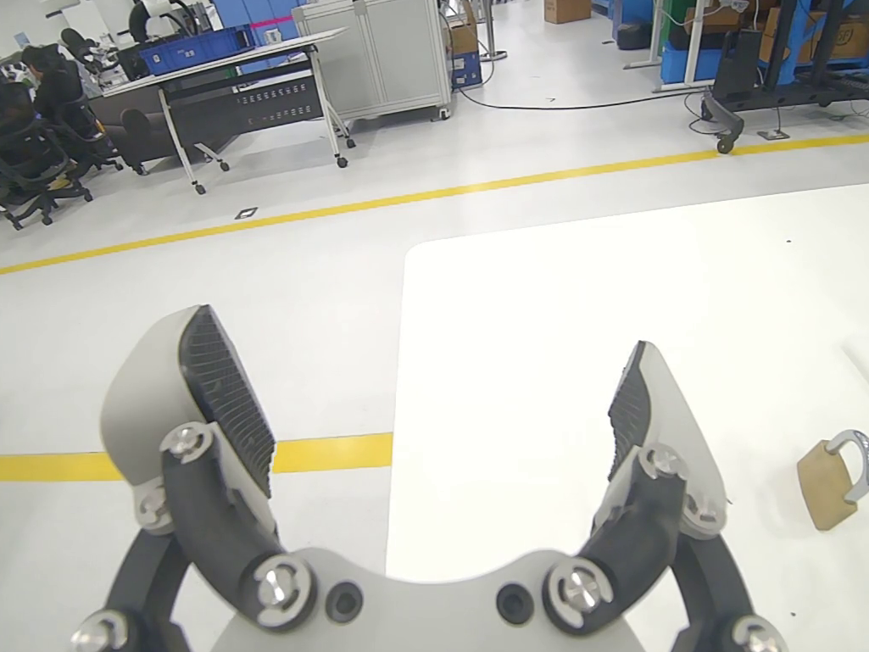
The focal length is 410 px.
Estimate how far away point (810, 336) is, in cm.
32.2
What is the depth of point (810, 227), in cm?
41.2
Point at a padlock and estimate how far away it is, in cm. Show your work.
Location: (833, 480)
Edge pixels: (824, 440), (855, 511)
Size in the image = √((855 − 824)² + (511 − 440)²) = 77 px
Physical size ≈ 4.2 cm
Depth = focal length × physical size ÷ size in the image = 410 × 4.2 ÷ 77 = 22.4 cm
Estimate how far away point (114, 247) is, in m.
2.49
